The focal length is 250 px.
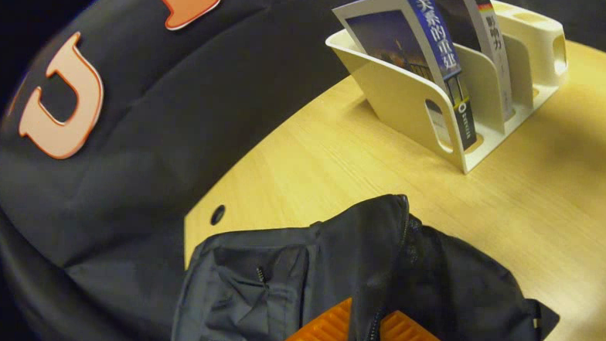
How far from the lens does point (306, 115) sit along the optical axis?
0.588 meters

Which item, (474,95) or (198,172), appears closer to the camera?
(474,95)

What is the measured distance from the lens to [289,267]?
0.831ft

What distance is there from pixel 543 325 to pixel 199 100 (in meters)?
0.684

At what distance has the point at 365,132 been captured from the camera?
0.410 m

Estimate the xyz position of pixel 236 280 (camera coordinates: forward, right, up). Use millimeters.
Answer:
(272, -90, -147)

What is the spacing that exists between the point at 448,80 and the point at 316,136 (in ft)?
1.032

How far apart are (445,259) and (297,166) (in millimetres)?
334

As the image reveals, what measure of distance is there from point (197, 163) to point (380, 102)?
482 millimetres

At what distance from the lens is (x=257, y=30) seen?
1.525 ft

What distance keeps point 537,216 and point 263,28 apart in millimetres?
610

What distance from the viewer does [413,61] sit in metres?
0.224

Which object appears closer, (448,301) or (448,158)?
(448,301)

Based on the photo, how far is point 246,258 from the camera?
0.963 ft

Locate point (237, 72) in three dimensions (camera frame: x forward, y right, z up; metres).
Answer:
(0.517, -0.160, 0.256)

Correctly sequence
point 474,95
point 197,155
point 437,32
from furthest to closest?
point 197,155 → point 474,95 → point 437,32

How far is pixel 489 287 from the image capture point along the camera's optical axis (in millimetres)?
129

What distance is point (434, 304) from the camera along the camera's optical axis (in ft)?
0.462

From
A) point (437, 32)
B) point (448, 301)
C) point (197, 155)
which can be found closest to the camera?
point (448, 301)

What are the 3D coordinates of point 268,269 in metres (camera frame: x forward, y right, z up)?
(0.265, -0.045, -0.127)

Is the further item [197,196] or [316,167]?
[197,196]

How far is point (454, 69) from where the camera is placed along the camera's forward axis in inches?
7.82

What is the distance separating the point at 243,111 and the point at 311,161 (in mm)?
264
